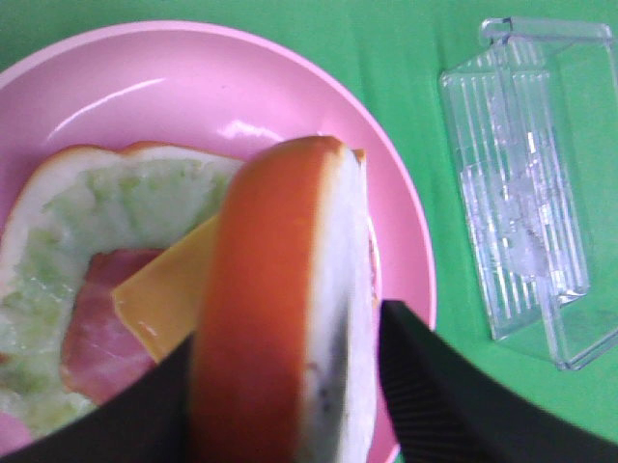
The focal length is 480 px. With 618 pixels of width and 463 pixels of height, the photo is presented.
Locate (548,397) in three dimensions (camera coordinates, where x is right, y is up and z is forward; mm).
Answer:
(169, -131, 337)

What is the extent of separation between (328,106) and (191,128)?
6.3cm

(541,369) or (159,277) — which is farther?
(541,369)

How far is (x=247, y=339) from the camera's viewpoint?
0.069 m

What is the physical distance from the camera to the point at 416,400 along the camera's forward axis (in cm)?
8.7

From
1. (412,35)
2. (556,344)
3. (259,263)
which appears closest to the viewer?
(259,263)

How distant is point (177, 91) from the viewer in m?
0.193

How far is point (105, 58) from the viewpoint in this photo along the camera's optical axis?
0.167 m

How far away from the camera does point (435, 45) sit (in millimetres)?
300

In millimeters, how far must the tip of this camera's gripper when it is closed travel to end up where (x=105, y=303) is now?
71

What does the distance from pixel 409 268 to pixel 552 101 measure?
0.222 m

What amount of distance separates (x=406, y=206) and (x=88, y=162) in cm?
14.4

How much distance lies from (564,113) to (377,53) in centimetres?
19.7

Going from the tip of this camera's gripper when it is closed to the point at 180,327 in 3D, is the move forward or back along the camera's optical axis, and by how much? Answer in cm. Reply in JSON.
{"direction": "forward", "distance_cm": 4.0}

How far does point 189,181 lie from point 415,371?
116 mm

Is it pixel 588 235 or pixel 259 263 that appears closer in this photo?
pixel 259 263

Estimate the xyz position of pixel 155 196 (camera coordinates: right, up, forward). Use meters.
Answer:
(-0.053, 0.005, 0.169)

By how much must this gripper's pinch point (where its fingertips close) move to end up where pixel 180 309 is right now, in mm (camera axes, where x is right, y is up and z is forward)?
(-43, -2, 41)

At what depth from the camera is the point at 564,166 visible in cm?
37.3

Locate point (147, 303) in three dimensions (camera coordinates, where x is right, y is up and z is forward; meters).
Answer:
(-0.052, -0.030, 0.157)

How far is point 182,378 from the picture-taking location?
0.083m

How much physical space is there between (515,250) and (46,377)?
246 mm

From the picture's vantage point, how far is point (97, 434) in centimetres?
6.6

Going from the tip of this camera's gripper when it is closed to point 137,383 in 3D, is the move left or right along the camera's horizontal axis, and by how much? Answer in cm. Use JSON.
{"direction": "left", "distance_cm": 2.9}

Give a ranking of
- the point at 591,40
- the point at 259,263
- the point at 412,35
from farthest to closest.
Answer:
1. the point at 591,40
2. the point at 412,35
3. the point at 259,263

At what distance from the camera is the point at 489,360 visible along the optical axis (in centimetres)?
30.4
